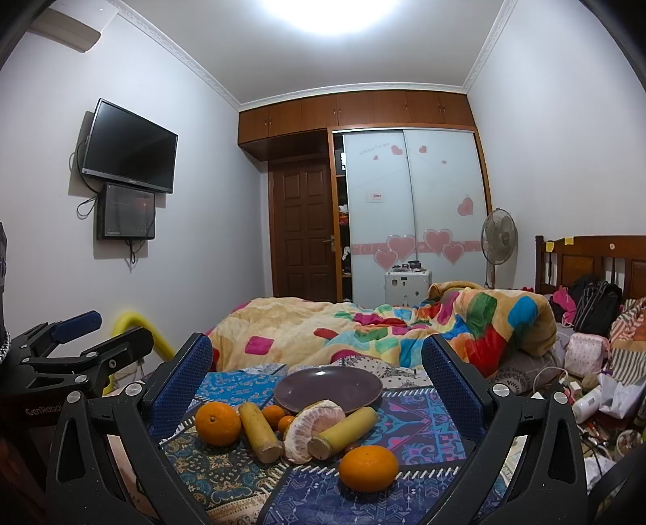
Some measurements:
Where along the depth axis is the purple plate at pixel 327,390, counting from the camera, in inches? ~17.4 inches
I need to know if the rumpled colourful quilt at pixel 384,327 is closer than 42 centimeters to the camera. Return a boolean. false
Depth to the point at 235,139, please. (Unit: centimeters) ~240.2 centimeters
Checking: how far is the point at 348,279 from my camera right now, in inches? ~93.5 inches
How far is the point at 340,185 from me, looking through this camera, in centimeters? ~233.0 centimeters
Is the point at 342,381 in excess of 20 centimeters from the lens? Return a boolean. true
